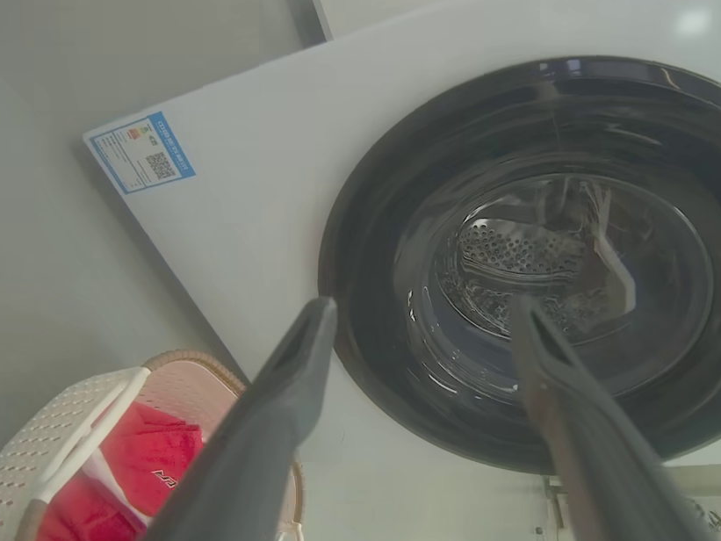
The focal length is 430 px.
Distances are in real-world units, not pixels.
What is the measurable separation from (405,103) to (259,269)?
0.878 feet

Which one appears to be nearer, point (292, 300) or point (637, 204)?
point (637, 204)

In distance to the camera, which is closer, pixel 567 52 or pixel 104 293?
pixel 567 52

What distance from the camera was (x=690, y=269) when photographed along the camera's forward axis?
364 mm

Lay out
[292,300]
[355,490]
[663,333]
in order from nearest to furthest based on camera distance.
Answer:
[663,333] < [292,300] < [355,490]

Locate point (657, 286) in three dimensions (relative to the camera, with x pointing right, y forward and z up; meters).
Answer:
(0.302, 0.401, -0.016)

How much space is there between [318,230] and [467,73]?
0.22 m

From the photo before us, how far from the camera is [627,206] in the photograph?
364mm

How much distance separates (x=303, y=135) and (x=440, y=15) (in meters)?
0.16

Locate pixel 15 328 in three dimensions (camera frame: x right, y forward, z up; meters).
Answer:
(-0.329, 0.456, -0.056)

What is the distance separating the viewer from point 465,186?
388 mm

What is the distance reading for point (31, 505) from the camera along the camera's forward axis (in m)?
0.31

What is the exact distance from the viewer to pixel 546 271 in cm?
44.7

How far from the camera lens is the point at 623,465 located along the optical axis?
5.8 centimetres

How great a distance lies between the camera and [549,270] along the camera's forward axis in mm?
446

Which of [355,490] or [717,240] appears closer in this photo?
[717,240]

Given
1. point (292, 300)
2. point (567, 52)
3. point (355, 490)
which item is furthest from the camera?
point (355, 490)

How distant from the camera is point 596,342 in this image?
46.5 cm

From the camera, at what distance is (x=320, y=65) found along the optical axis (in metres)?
0.38

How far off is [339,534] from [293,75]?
84.0 centimetres

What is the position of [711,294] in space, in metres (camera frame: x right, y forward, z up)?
(0.329, 0.359, -0.022)

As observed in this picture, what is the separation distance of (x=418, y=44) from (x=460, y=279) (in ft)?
0.80
